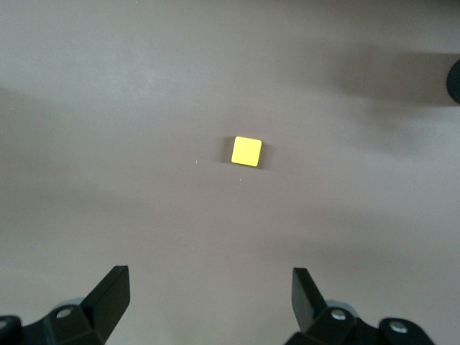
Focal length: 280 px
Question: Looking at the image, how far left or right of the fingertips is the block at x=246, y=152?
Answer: 42 mm to the right.

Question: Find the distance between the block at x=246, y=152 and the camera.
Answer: Approximately 522 mm.

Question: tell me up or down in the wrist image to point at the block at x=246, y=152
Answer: Up.

